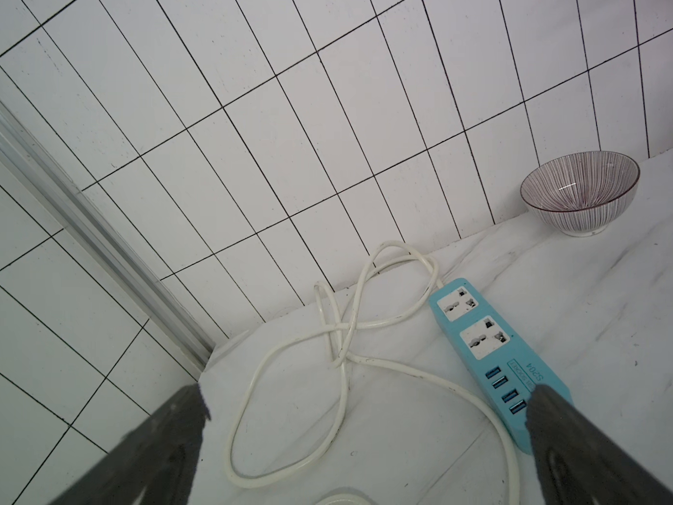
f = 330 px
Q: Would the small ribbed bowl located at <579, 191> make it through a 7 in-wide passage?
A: yes
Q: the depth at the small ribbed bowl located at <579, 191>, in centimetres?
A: Looks like 38.6 cm.
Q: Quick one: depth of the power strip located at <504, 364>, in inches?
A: Approximately 10.1 in.
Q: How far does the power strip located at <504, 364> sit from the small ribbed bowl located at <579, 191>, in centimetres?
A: About 23.6 cm.
